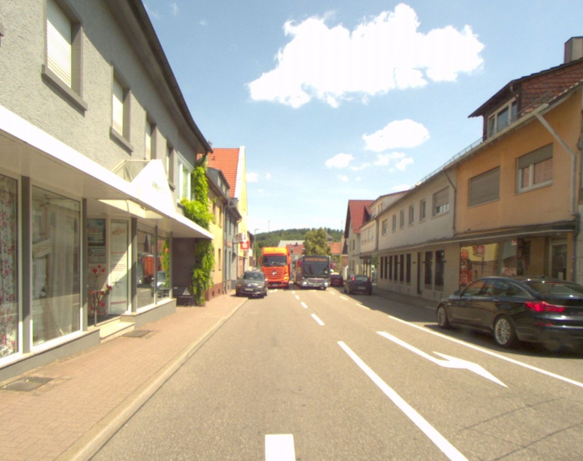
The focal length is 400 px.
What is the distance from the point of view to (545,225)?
13.7 meters

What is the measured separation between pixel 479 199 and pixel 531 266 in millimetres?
3484

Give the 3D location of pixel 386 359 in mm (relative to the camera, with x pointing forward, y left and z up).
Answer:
(7437, -1736, -2425)

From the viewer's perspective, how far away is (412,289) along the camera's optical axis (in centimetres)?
2716

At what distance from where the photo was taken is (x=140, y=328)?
9.95 metres

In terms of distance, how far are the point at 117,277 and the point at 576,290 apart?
12524mm

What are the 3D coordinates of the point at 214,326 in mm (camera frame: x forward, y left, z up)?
(11560, 2330, -2873)

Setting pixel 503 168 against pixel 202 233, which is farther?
pixel 503 168

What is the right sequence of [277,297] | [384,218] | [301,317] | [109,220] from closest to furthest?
[109,220]
[301,317]
[277,297]
[384,218]

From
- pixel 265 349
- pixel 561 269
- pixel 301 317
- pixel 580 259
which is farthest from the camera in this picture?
pixel 561 269

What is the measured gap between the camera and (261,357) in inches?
306

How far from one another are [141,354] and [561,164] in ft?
43.4

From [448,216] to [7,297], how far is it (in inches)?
784

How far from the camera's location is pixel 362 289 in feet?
92.2

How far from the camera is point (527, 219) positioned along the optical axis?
1463 cm

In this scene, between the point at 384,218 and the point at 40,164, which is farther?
the point at 384,218

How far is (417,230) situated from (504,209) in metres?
10.5

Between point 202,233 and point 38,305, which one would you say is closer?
point 38,305

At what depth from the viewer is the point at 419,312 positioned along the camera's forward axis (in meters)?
17.7

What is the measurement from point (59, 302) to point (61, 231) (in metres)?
1.24

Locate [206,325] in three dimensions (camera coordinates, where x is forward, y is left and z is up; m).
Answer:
(11.74, 2.60, -2.88)

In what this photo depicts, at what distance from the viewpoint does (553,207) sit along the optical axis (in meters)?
13.4

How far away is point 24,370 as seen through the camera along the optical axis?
4.97m
